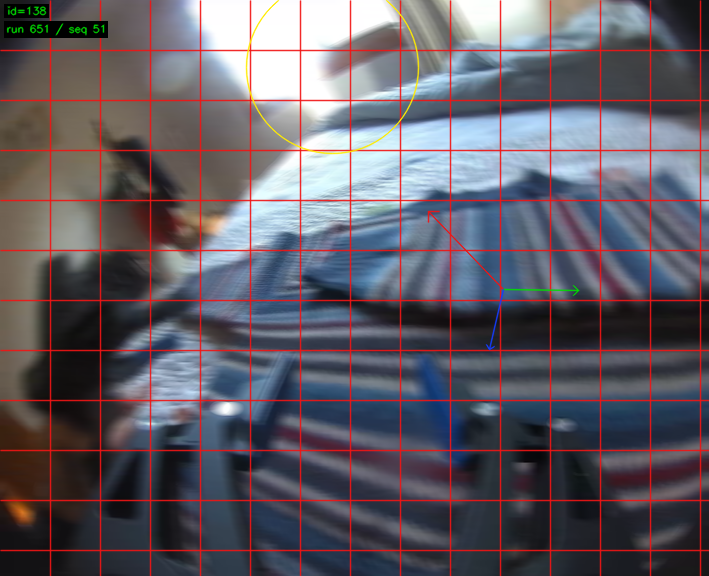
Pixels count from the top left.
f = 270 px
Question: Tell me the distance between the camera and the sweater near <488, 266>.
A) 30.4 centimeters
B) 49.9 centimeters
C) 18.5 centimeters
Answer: C

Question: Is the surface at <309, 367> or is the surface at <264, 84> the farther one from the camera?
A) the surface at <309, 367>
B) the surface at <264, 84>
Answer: B

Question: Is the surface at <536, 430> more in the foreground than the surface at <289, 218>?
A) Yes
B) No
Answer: A

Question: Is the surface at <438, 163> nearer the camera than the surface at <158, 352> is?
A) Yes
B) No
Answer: B

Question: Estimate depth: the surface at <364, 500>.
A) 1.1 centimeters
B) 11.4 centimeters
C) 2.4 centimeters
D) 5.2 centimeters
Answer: B

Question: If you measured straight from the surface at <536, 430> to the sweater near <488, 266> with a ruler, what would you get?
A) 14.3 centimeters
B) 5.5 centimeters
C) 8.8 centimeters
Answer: A

